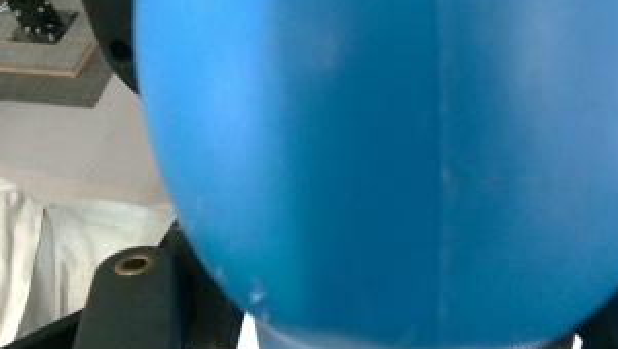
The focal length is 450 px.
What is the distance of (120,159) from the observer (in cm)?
120.6

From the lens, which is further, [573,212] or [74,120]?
[74,120]

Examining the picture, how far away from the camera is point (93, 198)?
3.743 ft

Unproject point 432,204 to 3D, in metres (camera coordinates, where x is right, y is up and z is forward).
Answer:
(0.014, -0.003, 0.049)

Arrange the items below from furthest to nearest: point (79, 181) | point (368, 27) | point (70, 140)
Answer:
point (70, 140) → point (79, 181) → point (368, 27)

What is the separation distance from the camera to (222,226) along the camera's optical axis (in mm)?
56

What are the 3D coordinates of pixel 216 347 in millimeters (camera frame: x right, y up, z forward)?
(-17, -33, 85)

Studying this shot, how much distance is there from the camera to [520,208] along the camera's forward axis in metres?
0.050

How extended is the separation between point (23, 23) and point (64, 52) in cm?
19.2

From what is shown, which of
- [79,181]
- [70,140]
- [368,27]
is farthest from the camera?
[70,140]

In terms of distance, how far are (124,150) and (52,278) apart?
849 millimetres

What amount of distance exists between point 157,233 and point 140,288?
0.419 metres

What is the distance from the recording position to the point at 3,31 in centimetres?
151.4

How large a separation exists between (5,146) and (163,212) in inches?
40.64

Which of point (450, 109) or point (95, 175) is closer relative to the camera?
point (450, 109)

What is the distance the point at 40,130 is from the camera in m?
1.279

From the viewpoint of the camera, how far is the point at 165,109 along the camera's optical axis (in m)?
0.054

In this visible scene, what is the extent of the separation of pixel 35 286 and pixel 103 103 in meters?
1.026

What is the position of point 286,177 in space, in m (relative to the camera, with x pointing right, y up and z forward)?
(-0.002, 0.000, 0.050)

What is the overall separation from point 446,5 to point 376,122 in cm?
1.3

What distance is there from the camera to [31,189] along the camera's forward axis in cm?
116.8

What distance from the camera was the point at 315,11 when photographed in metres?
0.044

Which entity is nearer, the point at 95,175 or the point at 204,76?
the point at 204,76
